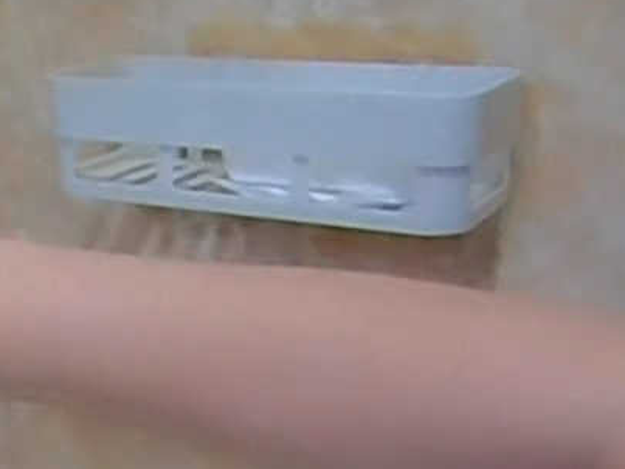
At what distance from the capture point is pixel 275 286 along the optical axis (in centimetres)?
34.4

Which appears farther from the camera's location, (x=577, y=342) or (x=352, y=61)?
(x=352, y=61)

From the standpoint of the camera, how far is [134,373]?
35.2 cm

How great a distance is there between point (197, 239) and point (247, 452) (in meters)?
0.335

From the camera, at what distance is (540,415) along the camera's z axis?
315 mm

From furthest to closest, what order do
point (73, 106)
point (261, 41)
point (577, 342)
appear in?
point (261, 41), point (73, 106), point (577, 342)

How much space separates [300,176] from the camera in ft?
1.792

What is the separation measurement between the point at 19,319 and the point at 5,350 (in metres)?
0.012

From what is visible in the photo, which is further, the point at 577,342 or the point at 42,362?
the point at 42,362

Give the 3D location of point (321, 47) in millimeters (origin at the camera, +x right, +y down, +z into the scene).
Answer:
(5, -103, 623)

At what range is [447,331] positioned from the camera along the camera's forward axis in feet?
1.071

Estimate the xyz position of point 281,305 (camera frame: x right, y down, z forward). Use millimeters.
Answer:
(-10, 22, 341)

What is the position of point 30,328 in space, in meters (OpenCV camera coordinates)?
(-0.089, 0.030, 0.346)

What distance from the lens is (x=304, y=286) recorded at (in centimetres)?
34.3

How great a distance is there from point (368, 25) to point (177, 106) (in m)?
0.119

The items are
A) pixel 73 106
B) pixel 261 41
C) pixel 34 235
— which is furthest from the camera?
pixel 34 235

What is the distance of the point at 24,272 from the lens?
34.9cm

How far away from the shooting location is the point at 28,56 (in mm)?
695

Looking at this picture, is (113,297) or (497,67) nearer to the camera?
(113,297)

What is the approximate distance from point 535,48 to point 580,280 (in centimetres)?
12.3

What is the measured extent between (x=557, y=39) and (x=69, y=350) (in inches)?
13.36

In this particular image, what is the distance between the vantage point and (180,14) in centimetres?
64.4

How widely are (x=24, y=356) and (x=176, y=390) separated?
0.050 metres
